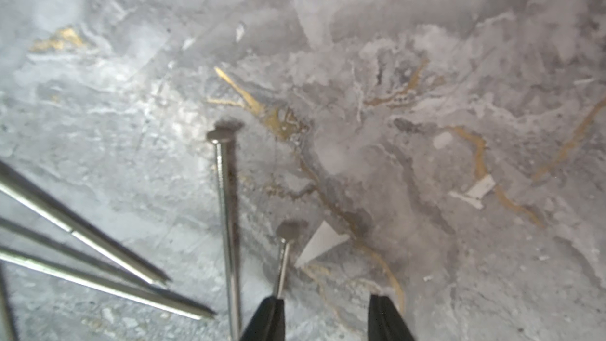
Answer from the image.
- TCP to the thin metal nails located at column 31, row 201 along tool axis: 0.7 centimetres
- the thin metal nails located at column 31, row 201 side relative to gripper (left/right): Left
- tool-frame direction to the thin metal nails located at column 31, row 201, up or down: Up
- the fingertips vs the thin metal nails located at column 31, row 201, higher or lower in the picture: Lower
